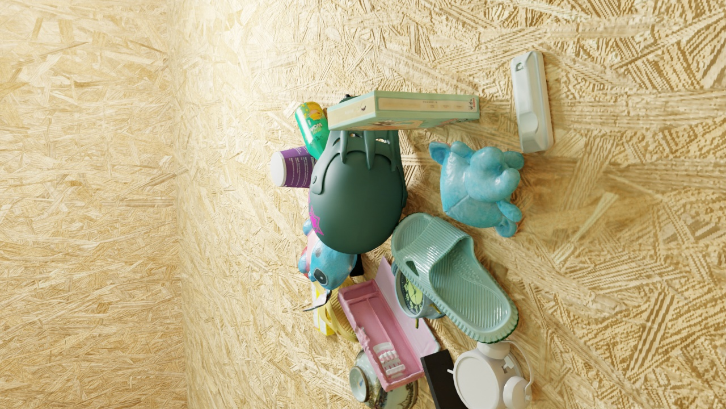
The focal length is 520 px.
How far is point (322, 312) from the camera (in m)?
1.331
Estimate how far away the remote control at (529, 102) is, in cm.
70.4
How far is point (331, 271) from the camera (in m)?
1.092
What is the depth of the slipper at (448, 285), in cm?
82.7
